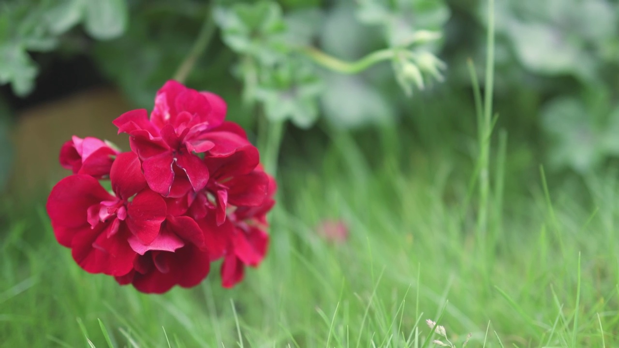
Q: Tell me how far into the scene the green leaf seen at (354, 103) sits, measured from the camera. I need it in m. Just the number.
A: 0.444
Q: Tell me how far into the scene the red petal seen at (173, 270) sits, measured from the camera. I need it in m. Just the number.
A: 0.279
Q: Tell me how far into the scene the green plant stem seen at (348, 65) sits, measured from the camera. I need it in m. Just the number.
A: 0.380
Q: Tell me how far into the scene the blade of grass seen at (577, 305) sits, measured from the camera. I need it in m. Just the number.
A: 0.277
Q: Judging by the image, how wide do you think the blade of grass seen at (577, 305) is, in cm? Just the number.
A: 0.2
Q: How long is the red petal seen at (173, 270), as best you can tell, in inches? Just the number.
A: 1.1
